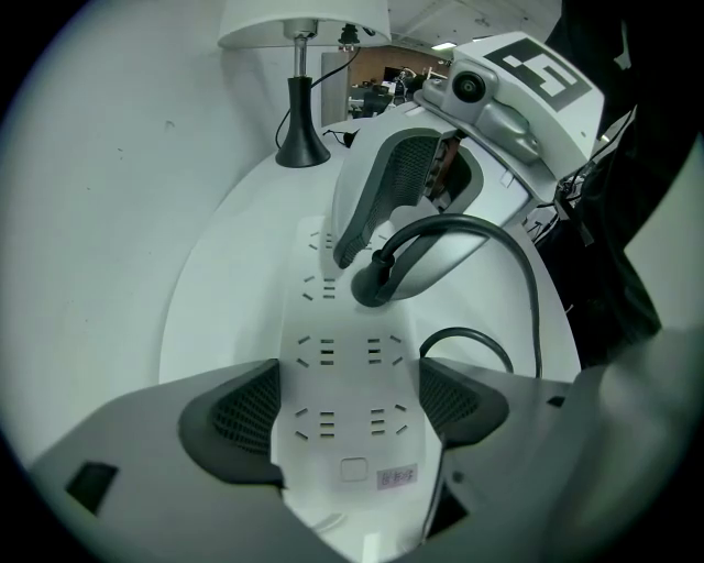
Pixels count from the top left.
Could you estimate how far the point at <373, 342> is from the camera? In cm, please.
9.2
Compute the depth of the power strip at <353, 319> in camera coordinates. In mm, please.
95
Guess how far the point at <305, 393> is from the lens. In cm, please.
7.5
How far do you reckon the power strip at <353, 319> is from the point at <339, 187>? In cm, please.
7.2
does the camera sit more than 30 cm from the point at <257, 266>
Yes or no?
no
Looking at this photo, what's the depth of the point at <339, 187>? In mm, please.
77
